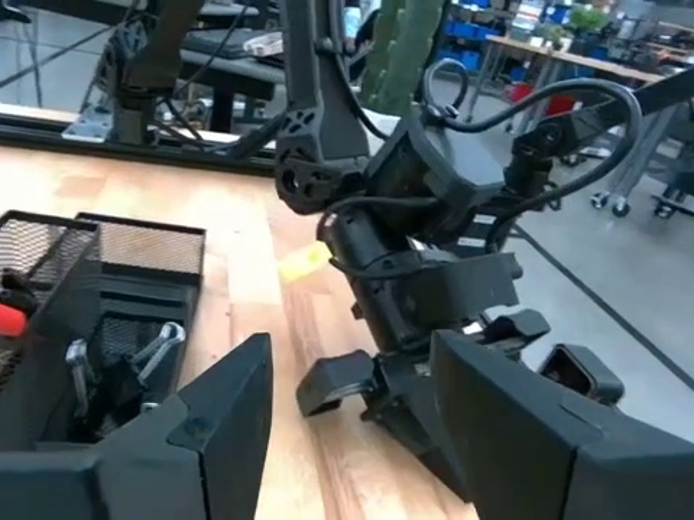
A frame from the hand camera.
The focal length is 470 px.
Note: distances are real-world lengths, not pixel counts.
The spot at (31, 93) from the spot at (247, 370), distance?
403.2 cm
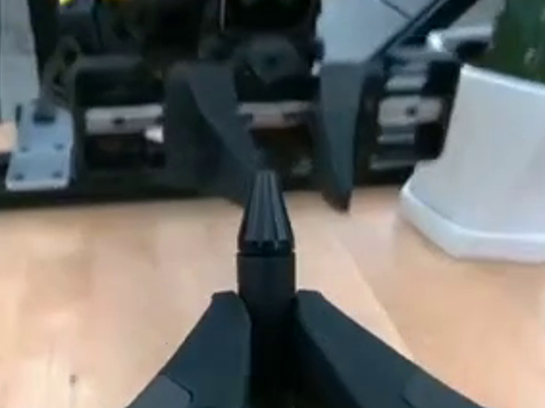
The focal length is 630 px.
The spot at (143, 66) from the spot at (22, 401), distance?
19.0 cm
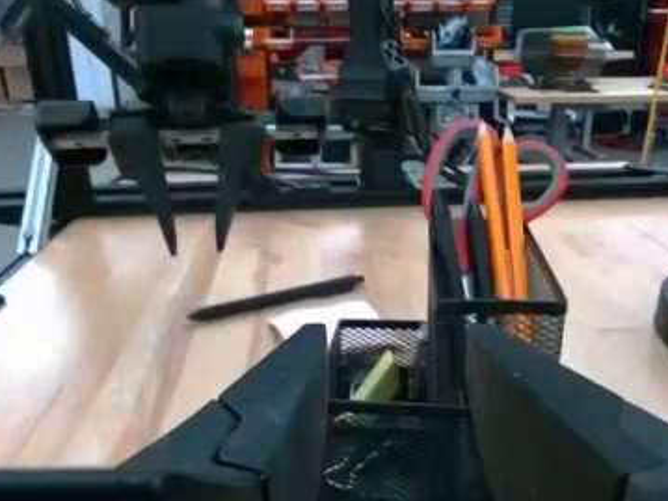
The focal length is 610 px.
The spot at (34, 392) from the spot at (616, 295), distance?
42.1 cm
